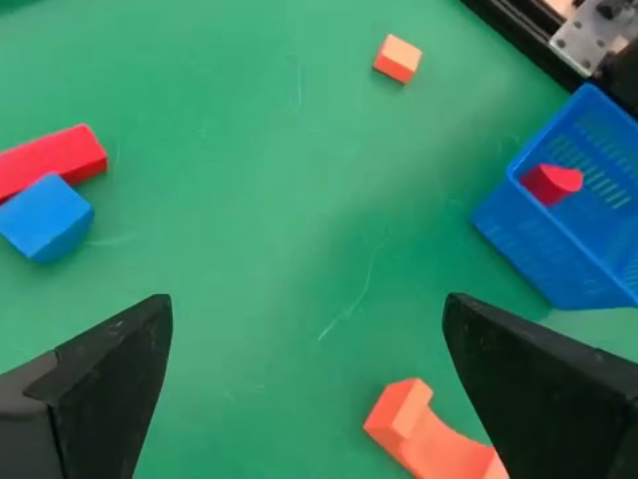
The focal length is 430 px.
the red arched block at (431, 450) distance (gripper tips) - 15 cm
the blue block at (44, 218) lateral offset from jaws - left by 11 cm
the blue block at (44, 218) approach-axis distance ahead of gripper - 9 cm
